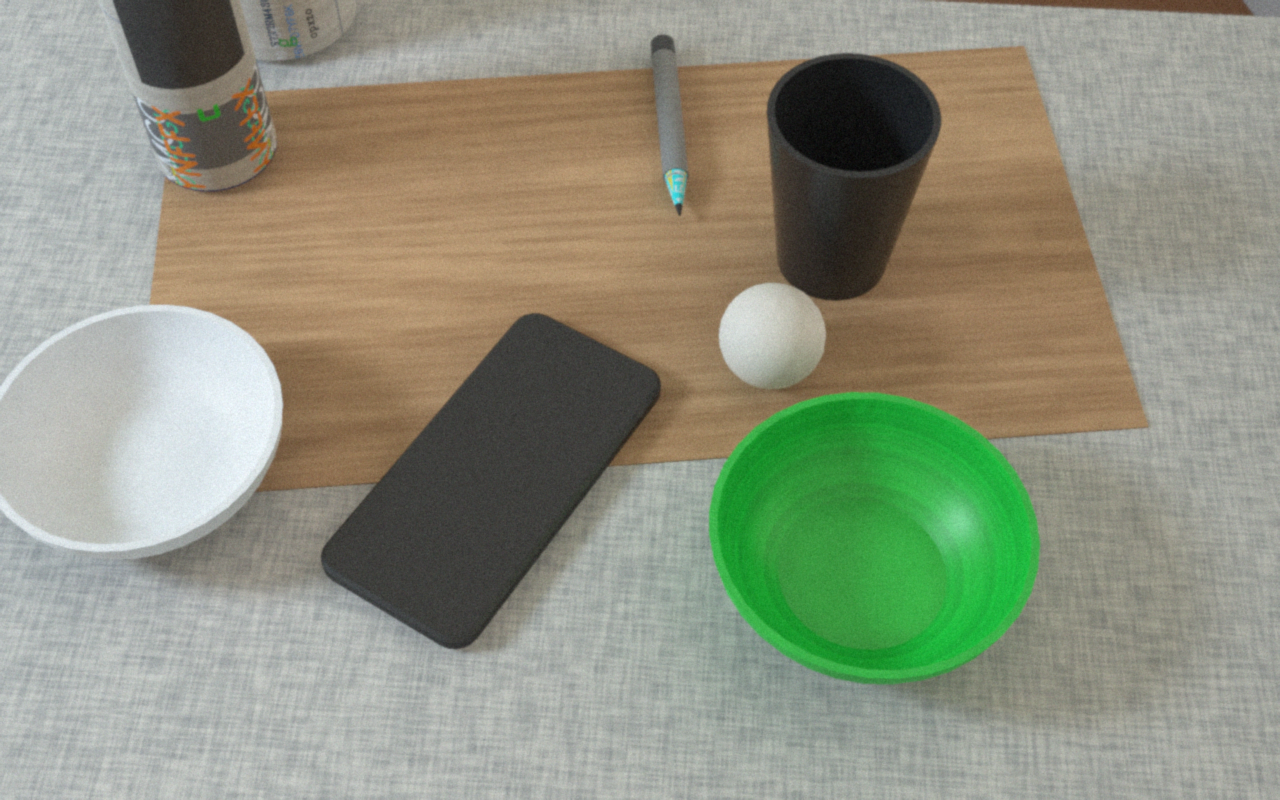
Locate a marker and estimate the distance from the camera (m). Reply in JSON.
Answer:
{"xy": [669, 117], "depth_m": 0.696}

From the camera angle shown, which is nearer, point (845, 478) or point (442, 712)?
point (442, 712)

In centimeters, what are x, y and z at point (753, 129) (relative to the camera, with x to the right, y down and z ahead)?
(5.1, -12.3, 70.8)

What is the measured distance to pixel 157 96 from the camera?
636 millimetres

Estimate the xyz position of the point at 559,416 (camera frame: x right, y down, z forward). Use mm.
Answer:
(-31, 6, 608)

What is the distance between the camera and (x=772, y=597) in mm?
564

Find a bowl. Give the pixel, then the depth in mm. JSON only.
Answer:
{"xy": [136, 431], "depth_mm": 609}

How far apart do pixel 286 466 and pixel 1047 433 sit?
0.976 feet

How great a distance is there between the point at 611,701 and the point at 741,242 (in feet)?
0.714

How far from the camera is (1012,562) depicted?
0.553m

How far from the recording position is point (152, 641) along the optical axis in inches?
22.16

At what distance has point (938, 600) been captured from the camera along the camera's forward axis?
1.862 feet

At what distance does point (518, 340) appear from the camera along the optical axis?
0.629 m

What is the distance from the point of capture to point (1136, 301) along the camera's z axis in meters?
0.652

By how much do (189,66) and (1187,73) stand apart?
449 mm

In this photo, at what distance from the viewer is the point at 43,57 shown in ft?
2.415

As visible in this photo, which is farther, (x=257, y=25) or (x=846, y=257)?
(x=257, y=25)

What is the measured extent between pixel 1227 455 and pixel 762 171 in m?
0.230
